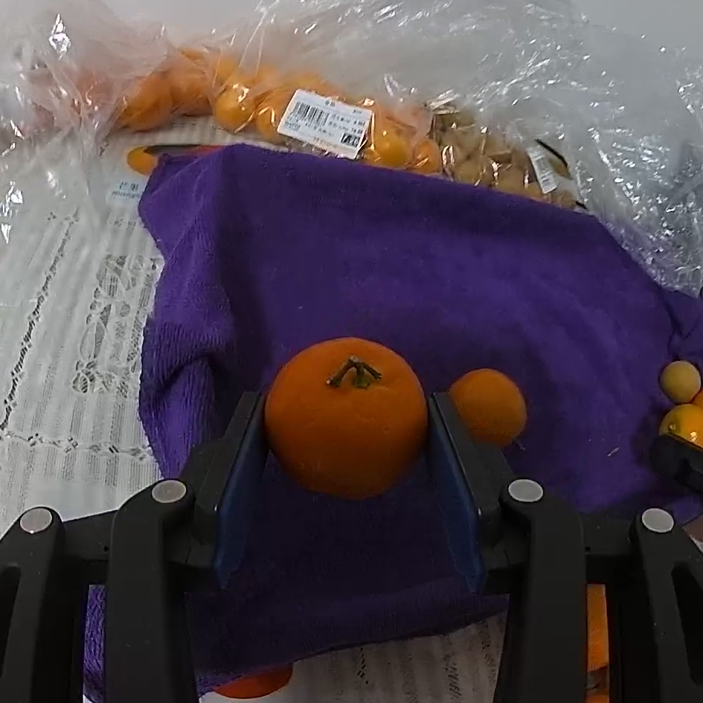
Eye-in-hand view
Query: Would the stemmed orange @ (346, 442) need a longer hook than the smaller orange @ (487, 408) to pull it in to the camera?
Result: no
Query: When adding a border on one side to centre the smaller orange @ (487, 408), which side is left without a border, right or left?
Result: left
